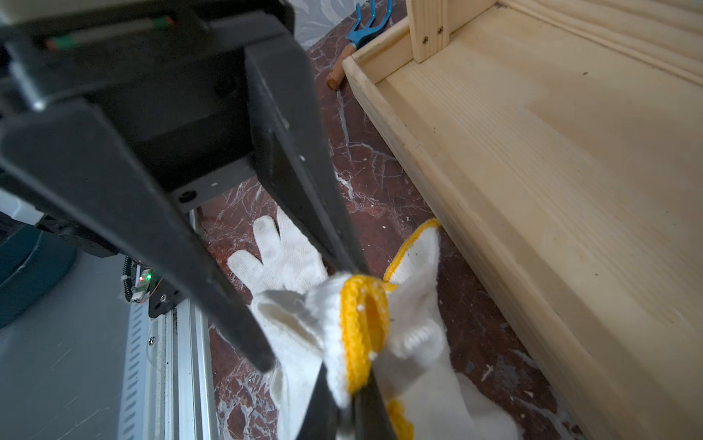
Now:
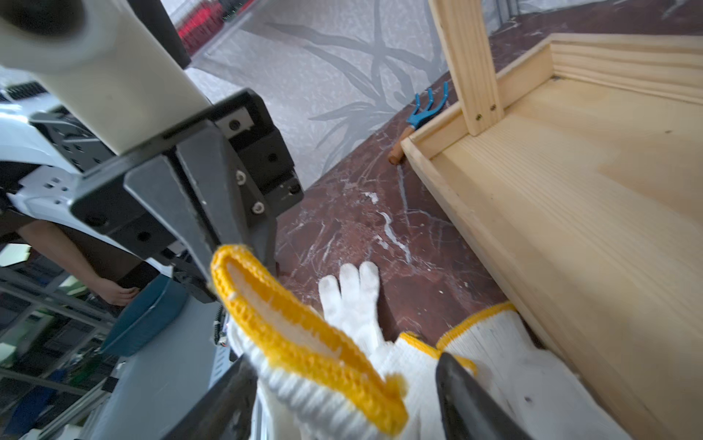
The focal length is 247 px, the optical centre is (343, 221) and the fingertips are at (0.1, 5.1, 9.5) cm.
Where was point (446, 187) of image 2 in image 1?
[393, 117]
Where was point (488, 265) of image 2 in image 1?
[430, 199]
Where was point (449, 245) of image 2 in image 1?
[391, 180]
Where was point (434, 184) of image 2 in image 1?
[380, 113]
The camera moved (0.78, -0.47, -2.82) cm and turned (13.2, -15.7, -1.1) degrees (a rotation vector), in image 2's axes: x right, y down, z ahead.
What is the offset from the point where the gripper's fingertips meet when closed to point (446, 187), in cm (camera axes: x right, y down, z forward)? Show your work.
In image 1: (393, 117)
Lens distortion: small
With the camera's turn undone = (393, 117) rotated by (-13.2, 15.7, 1.1) degrees = (465, 174)
Shift in x = 465 - 446 = 19 px
Pixels from centre = 465 - 343 = 122 px
Depth = (focal length * move right - pixels from centre * move ahead) / shift = (247 * 0.78 - 122 * (-2.82)) / 19 = (192.66 - (-344.04)) / 19 = 536.7 / 19 = 28.2 cm
Right of the camera ≈ 11.7 cm
Down from the camera ≈ -3.6 cm
Offset = (right, down, depth) - fingertips = (11.7, -3.6, 28.2) - (0.1, 5.1, 9.5) = (11.6, -8.7, 18.7) cm
Between the fingers? no
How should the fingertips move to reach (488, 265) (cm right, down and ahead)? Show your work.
In image 1: (430, 199)
Lens distortion: small
With the camera's turn undone = (430, 199) rotated by (-13.2, 15.7, 1.1) degrees = (518, 260)
Shift in x = 518 - 488 = 30 px
Pixels from centre = 518 - 343 = 175 px
Depth = (focal length * move right - pixels from centre * move ahead) / shift = (247 * 0.78 - 175 * (-2.82)) / 30 = (192.66 - (-493.5)) / 30 = 686.16 / 30 = 22.9 cm
Right of the camera ≈ 13.5 cm
Down from the camera ≈ 3.8 cm
Offset = (right, down, depth) - fingertips = (13.5, 3.8, 22.9) - (0.1, 5.1, 9.5) = (13.4, -1.3, 13.4) cm
Between the fingers? no
